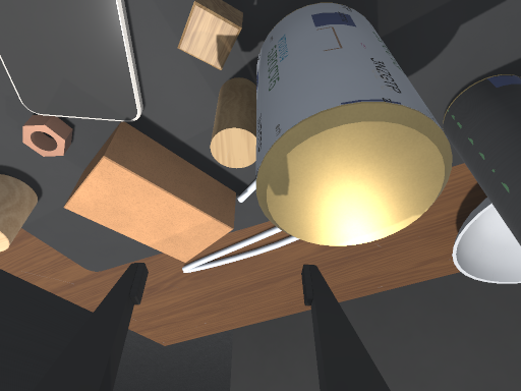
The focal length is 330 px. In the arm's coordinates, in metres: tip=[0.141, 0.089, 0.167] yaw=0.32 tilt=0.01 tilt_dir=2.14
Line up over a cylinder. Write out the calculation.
Cylinder: pixel (235, 124)
Going straight down, the gripper lands at: (234, 151)
Offset right in the image ≈ 0.000 m
Offset up in the image ≈ 0.016 m
Image right, in the arm's axes = (cos(yaw), sin(yaw)) = (cos(0.32), sin(0.32)) = (0.949, 0.315)
Image up, in the arm's axes = (-sin(yaw), cos(yaw)) = (-0.315, 0.949)
Move = offset right × image right + offset up × image up = 0.000 × (0.949, 0.315) + 0.016 × (-0.315, 0.949) = (-0.005, 0.015) m
Goal = tip + move = (0.141, 0.089) + (-0.005, 0.015) = (0.136, 0.104) m
Length of the move = √((-0.005)² + 0.015²) = 0.016 m
Already lined up (within 0.02 m)? 0.016 < 0.02, so yes
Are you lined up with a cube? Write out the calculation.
Cube: pixel (211, 32)
Going straight down, the gripper lands at: (234, 151)
Offset right in the image ≈ -0.013 m
Offset up in the image ≈ 0.051 m
Image right, in the arm's axes = (cos(yaw), sin(yaw)) = (cos(0.32), sin(0.32)) = (0.949, 0.315)
Image up, in the arm's axes = (-sin(yaw), cos(yaw)) = (-0.315, 0.949)
Move = offset right × image right + offset up × image up = -0.013 × (0.949, 0.315) + 0.051 × (-0.315, 0.949) = (-0.028, 0.044) m
Goal = tip + move = (0.141, 0.089) + (-0.028, 0.044) = (0.113, 0.133) m
Length of the move = √((-0.028)² + 0.044²) = 0.052 m
Lined up (within 0.02 m)? 0.052 ≥ 0.02, so no
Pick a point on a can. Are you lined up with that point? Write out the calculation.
Can: pixel (342, 131)
Going straight down, the gripper lands at: (234, 151)
Offset right in the image ≈ 0.038 m
Offset up in the image ≈ 0.052 m
Image right, in the arm's axes = (cos(yaw), sin(yaw)) = (cos(0.32), sin(0.32)) = (0.949, 0.315)
Image up, in the arm's axes = (-sin(yaw), cos(yaw)) = (-0.315, 0.949)
Move = offset right × image right + offset up × image up = 0.038 × (0.949, 0.315) + 0.052 × (-0.315, 0.949) = (0.020, 0.061) m
Goal = tip + move = (0.141, 0.089) + (0.020, 0.061) = (0.161, 0.150) m
Length of the move = √(0.020² + 0.061²) = 0.064 m
Lined up (within 0.02 m)? 0.064 ≥ 0.02, so no
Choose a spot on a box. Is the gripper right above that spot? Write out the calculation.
Box: pixel (153, 196)
Going straight down, the gripper lands at: (234, 151)
Offset right in the image ≈ -0.058 m
Offset up in the image ≈ -0.051 m
Image right, in the arm's axes = (cos(yaw), sin(yaw)) = (cos(0.32), sin(0.32)) = (0.949, 0.315)
Image up, in the arm's axes = (-sin(yaw), cos(yaw)) = (-0.315, 0.949)
Move = offset right × image right + offset up × image up = -0.058 × (0.949, 0.315) + (-0.051) × (-0.315, 0.949) = (-0.039, -0.067) m
Goal = tip + move = (0.141, 0.089) + (-0.039, -0.067) = (0.102, 0.022) m
Length of the move = √((-0.039)² + (-0.067)²) = 0.078 m
Lined up (within 0.02 m)? 0.078 ≥ 0.02, so no
